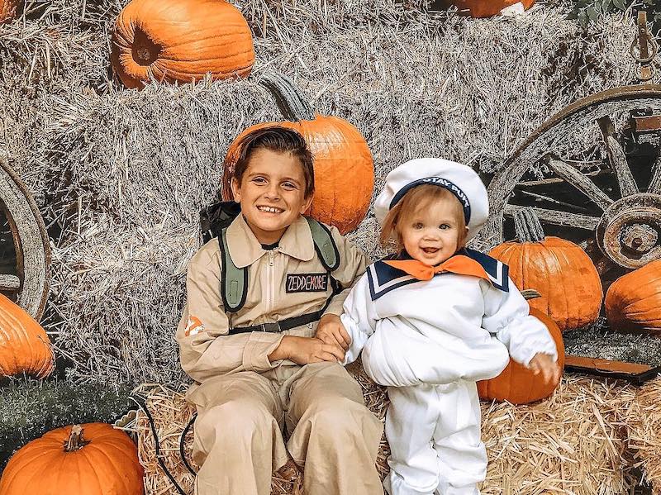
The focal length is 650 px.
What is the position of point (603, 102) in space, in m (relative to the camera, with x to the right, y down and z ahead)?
(1.21, -0.64, 2.88)

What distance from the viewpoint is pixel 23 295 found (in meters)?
2.81

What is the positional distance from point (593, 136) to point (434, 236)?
1.22 metres

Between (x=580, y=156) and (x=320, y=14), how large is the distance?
1.31 meters

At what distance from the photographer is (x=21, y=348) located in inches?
109

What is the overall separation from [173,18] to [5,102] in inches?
30.5

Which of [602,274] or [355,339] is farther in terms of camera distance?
[602,274]

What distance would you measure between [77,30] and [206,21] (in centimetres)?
53

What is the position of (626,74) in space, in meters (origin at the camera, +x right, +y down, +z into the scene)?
(1.29, -0.75, 2.86)

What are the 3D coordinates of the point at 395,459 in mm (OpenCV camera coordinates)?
(216, 706, 2180)

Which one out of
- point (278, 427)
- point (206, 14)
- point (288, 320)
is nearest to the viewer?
point (278, 427)

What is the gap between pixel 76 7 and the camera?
8.87ft

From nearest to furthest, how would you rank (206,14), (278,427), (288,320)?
(278,427), (288,320), (206,14)

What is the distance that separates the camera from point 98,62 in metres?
2.73

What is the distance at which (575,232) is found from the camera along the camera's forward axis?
2988 millimetres

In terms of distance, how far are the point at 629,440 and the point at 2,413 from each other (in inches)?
98.3

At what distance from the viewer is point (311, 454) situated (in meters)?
1.87

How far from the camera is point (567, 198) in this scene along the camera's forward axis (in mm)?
2959

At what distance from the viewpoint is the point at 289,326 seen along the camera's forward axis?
7.65 feet

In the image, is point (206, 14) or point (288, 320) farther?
point (206, 14)

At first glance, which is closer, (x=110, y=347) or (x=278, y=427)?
(x=278, y=427)

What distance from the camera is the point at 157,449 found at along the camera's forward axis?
2213 millimetres

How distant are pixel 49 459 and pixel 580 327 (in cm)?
225
